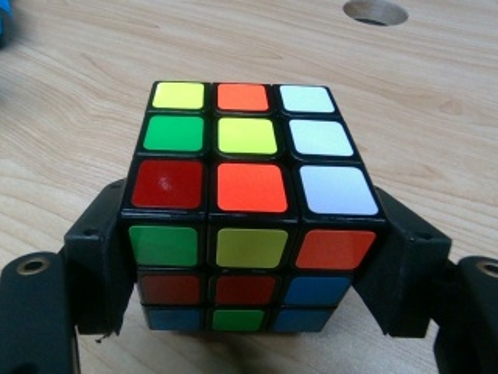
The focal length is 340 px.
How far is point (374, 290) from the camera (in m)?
0.079
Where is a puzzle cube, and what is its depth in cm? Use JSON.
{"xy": [246, 211], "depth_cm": 6.8}
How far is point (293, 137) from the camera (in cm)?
7.9
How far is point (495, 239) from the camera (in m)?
0.137
